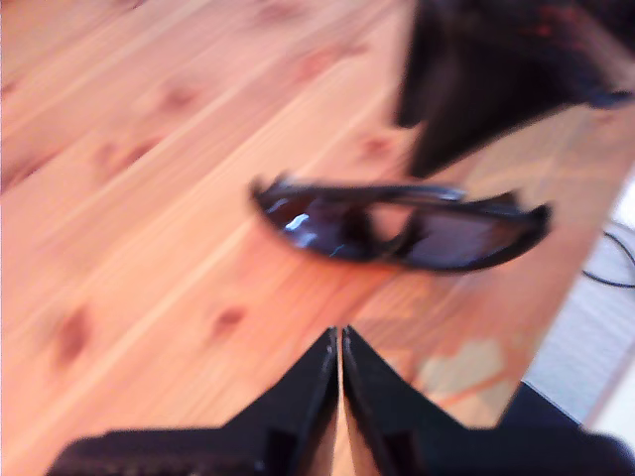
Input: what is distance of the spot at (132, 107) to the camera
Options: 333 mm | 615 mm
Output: 333 mm
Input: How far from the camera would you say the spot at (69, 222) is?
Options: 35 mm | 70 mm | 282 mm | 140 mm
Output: 282 mm
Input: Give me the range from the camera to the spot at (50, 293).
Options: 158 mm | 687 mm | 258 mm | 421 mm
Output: 258 mm
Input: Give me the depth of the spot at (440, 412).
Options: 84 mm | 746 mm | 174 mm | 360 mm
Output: 84 mm
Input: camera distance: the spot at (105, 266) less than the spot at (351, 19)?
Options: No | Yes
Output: Yes
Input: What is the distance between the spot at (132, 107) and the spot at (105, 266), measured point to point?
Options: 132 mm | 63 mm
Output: 132 mm
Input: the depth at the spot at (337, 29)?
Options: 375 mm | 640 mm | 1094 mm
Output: 375 mm
